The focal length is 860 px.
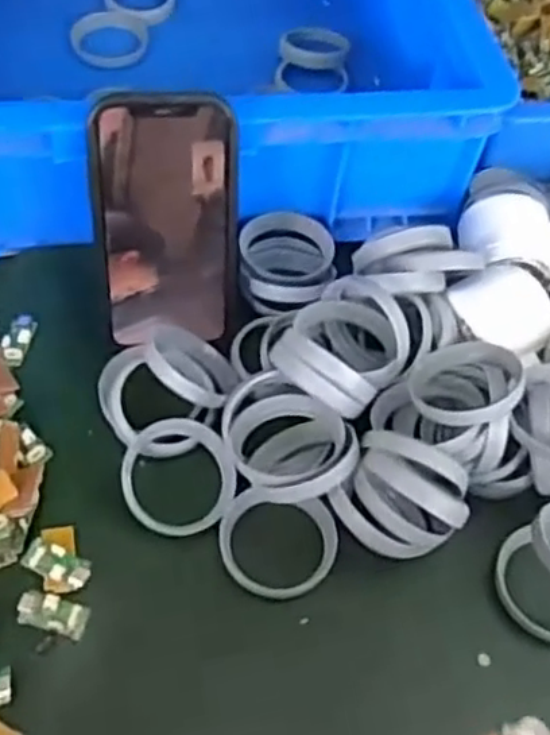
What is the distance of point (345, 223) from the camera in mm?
559

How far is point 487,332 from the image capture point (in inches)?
19.79

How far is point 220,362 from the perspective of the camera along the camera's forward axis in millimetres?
504

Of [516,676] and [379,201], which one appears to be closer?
[516,676]

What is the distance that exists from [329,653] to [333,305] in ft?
0.603

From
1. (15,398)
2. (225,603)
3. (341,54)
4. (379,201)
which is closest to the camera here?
(225,603)

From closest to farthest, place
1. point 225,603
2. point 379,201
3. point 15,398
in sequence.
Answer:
1. point 225,603
2. point 15,398
3. point 379,201

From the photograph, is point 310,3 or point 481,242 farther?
point 310,3

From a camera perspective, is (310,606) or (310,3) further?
(310,3)

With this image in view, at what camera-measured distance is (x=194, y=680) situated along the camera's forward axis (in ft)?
1.368

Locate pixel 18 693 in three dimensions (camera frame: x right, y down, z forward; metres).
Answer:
(-0.115, 0.146, 0.398)

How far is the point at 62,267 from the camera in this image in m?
0.533

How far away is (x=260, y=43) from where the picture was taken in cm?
68.2

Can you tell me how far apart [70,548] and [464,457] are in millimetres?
201

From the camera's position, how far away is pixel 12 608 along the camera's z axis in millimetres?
412

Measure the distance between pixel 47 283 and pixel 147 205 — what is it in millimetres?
102

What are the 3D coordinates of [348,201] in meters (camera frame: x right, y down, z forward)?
(0.047, -0.107, 0.546)

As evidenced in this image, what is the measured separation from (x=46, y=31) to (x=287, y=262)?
11.91 inches

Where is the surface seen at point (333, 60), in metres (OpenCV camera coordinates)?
(0.047, -0.246, 0.673)

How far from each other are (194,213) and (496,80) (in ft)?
0.635

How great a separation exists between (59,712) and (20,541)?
0.081 m

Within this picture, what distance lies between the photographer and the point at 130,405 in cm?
46.6

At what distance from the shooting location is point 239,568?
43.8cm
